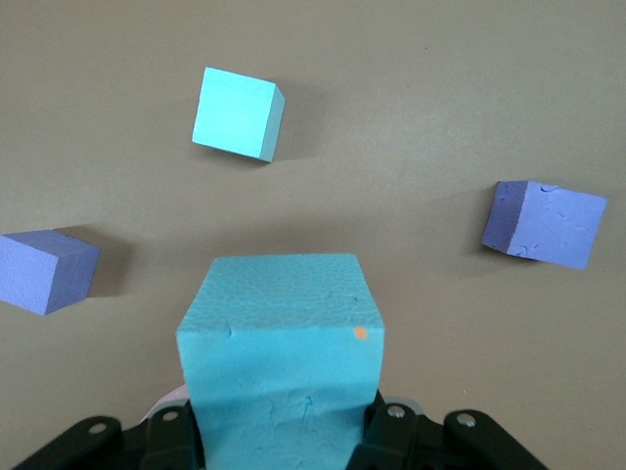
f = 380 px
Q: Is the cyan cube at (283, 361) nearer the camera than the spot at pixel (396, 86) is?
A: Yes
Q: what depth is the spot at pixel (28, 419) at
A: Around 42.6 cm.
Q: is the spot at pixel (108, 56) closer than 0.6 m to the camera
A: Yes
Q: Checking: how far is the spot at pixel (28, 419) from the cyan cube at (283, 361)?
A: That's roughly 48.0 cm.
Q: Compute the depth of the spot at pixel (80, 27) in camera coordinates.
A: The camera is 36.9 cm from the spot at pixel (80, 27).
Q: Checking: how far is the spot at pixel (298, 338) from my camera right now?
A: About 10.7 cm.
